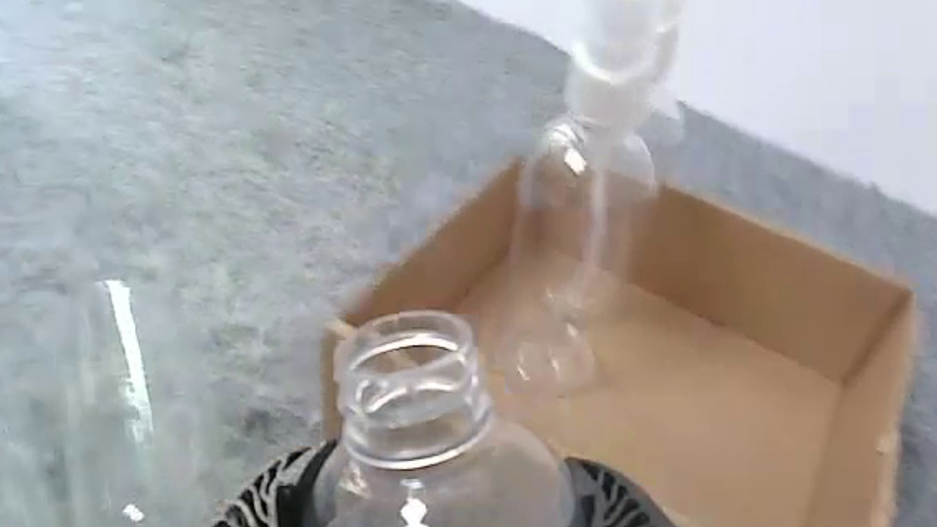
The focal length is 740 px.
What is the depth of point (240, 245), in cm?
32.6
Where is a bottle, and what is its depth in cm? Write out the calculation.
Position in the image: (586, 182)
Edge pixels: (529, 157), (654, 199)
Apparent span = sqrt((654 - 529)^2 + (199 - 157)^2) = 132 px
Real span ≈ 4.3 cm
Distance from the camera = focal length * real span / apparent span = 740 * 4.3 / 132 = 24.1 cm
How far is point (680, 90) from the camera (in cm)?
48.8
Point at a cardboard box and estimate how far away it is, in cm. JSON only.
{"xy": [746, 395], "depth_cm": 30.0}
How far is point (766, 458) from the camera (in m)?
0.278
